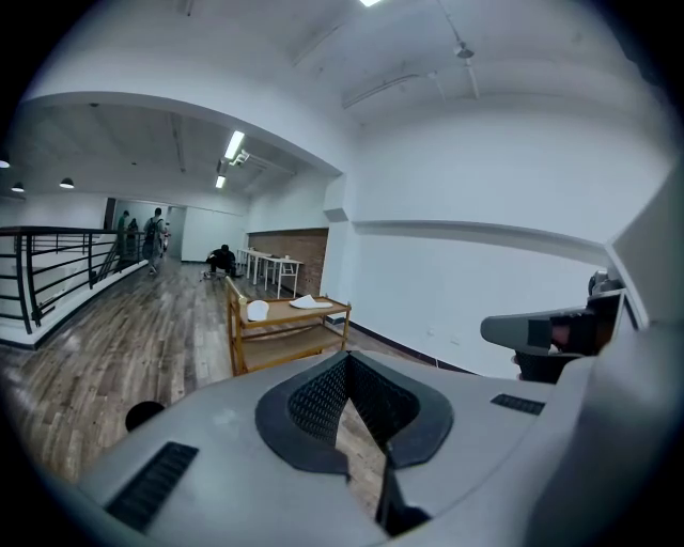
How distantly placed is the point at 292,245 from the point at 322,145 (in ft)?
7.37

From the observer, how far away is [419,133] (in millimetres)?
1450

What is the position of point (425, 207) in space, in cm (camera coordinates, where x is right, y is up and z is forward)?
(80.4, 65.9, 147.0)

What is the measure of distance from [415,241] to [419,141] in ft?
3.91

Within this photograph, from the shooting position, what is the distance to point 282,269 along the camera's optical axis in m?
3.15

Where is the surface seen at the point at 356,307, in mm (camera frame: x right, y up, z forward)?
(149, -475, 2233)

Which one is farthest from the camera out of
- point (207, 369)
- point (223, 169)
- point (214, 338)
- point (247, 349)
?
point (223, 169)

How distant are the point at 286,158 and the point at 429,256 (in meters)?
3.73

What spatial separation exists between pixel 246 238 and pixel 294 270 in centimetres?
361.4

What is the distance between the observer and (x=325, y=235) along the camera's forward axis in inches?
108.09

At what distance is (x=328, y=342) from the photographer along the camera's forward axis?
38.32 inches

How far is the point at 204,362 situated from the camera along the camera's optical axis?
3.211ft

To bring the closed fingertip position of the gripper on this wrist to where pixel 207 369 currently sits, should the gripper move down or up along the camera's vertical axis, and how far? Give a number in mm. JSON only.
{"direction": "down", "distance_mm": 699}

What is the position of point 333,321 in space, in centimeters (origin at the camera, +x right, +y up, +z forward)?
(-16.6, -68.0, 224.6)

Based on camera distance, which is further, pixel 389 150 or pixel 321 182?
pixel 321 182

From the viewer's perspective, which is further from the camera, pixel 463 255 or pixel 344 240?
pixel 344 240

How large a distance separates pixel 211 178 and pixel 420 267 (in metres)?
6.61

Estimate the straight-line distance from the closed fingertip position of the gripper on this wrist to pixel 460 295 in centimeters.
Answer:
167.3

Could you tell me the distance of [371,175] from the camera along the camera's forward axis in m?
1.92

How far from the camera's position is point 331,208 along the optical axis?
6.965 ft

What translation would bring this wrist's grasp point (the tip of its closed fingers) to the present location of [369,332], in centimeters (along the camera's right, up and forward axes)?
(30.3, -73.6, 195.2)

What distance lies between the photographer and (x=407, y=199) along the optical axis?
1597 millimetres

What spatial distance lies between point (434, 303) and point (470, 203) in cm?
103.1

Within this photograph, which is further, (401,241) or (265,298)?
(265,298)

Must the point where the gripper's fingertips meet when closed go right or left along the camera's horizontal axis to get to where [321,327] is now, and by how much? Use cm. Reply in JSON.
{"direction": "left", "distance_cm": 19.2}

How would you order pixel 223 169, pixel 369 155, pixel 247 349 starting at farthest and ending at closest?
pixel 223 169, pixel 369 155, pixel 247 349

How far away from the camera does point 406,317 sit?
1.73 metres
